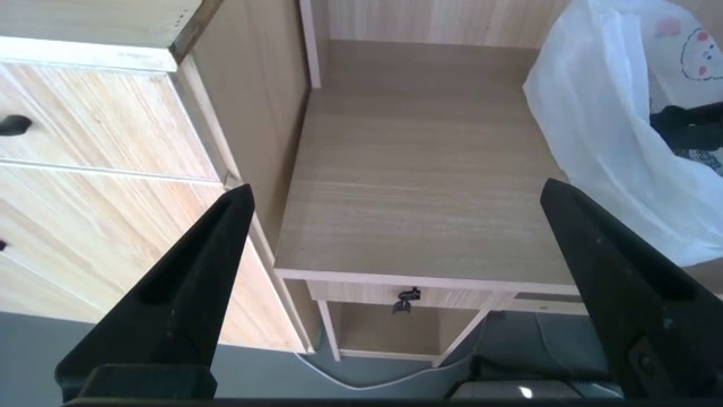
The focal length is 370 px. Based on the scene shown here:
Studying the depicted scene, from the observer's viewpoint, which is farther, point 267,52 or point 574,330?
point 574,330

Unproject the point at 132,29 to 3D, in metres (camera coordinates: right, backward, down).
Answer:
(-0.148, -0.246, -0.118)

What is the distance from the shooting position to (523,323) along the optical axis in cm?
104.7

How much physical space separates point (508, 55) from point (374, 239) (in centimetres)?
43.7

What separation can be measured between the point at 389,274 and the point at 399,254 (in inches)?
1.05

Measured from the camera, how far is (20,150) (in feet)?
1.14

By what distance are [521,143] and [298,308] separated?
18.78 inches

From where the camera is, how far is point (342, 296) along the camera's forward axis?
0.52 meters

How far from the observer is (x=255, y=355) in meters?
1.00

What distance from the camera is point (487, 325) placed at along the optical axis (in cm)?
104.3

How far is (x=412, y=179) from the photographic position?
19.34 inches

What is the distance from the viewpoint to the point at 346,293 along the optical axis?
50.5 centimetres

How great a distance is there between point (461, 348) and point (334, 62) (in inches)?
31.16

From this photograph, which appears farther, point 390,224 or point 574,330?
point 574,330

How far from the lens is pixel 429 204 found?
469mm

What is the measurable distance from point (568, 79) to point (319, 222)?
34.3 cm

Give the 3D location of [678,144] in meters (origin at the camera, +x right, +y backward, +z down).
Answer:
(0.344, -0.400, -0.070)

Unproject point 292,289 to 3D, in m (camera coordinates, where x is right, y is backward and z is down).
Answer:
(-0.112, -0.635, 0.136)

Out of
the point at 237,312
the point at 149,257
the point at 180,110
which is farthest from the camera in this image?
the point at 237,312

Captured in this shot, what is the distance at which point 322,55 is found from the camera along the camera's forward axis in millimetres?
578

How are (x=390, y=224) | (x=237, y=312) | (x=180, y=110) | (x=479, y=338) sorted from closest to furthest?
1. (x=180, y=110)
2. (x=390, y=224)
3. (x=237, y=312)
4. (x=479, y=338)

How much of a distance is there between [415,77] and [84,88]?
18.25 inches

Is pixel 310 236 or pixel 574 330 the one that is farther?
pixel 574 330
